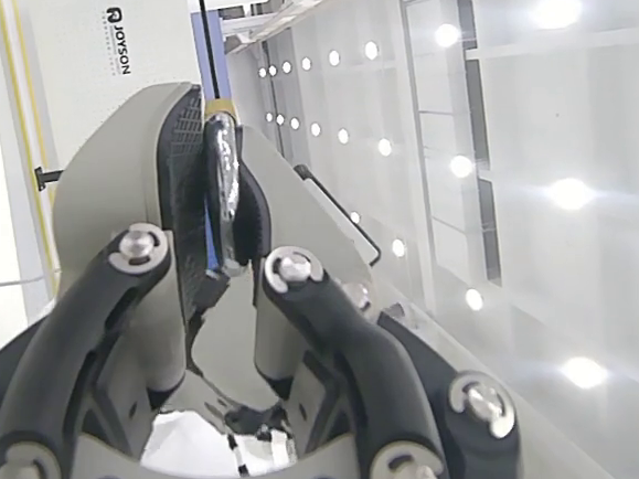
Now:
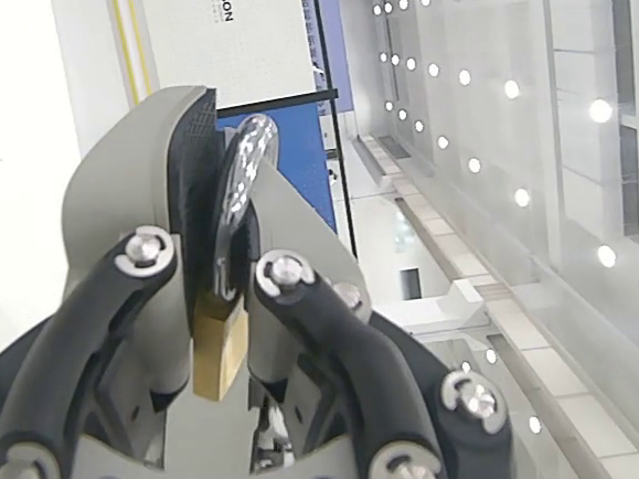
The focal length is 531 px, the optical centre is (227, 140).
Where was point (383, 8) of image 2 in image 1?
[268, 71]
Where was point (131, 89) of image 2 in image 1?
[23, 141]
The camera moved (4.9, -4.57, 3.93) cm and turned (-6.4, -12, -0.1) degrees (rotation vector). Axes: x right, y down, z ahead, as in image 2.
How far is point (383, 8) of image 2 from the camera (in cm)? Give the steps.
Match in image 1: (268, 71)
Lens distortion: small
Without the rotation = (268, 71) rotated by (6.4, 12, 0.1) degrees = (386, 5)
Parallax in x = 386 - 383 = 3 px, too small to triangulate
Depth ≈ 743.0 cm
